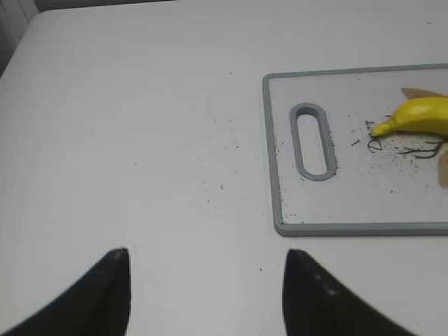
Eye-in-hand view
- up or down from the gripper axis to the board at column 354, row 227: down
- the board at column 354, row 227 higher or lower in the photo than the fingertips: higher
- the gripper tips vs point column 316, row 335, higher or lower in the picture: higher
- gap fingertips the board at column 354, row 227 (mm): 275
